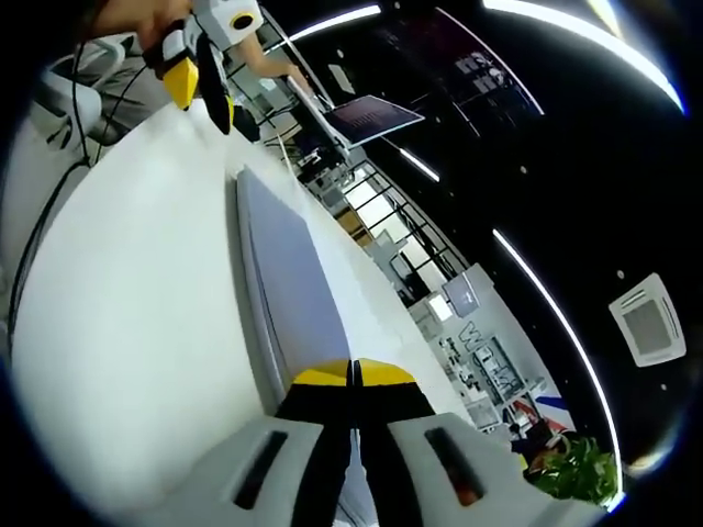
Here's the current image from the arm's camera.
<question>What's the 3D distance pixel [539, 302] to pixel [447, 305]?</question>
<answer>Just about 244 cm.</answer>
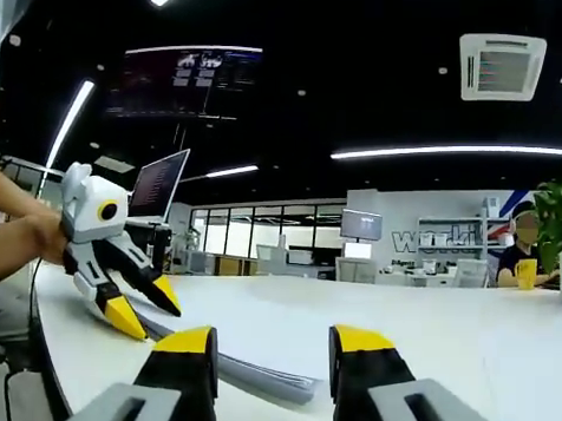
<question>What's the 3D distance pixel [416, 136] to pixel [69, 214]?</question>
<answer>Just about 382 cm.</answer>
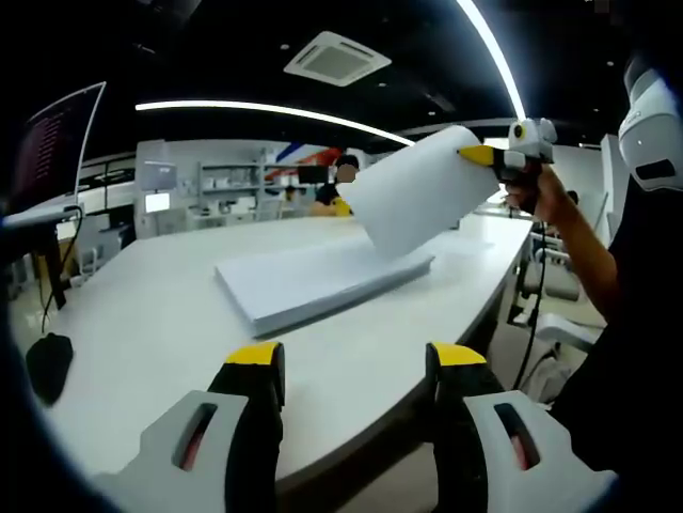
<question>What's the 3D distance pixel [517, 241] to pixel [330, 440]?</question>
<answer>Just about 77 cm.</answer>
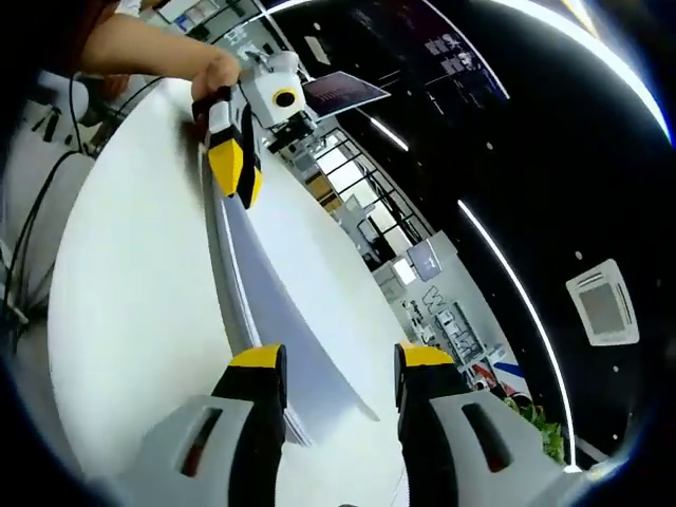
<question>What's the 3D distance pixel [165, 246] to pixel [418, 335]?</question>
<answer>Just about 291 cm.</answer>
